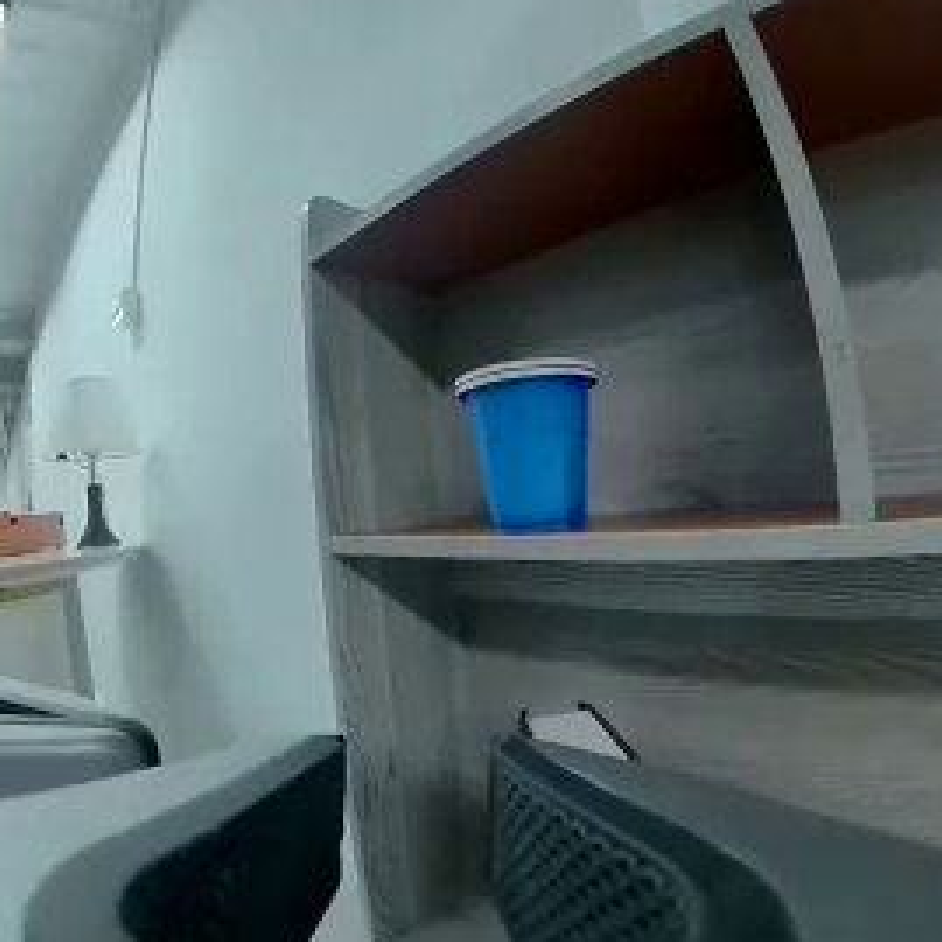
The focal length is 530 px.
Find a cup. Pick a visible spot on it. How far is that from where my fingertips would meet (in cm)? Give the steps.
Where the fingertips would meet: pixel (390, 743), depth ≈ 10.7 cm
Cup: pixel (527, 439), depth ≈ 25.2 cm
Forward = object depth - fingertip depth = 25.2 - 10.7 = 14.5 cm
Right of the fingertips ≈ 5.7 cm
Down from the fingertips ≈ -8.0 cm
Distance = sqrt(forward^2 + right^2 + down^2) = sqrt(14.5^2 + 5.7^2 + (-8.0)^2) = 17.5 cm
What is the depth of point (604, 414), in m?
0.348
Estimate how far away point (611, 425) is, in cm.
34.6
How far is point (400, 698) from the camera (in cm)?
39.9
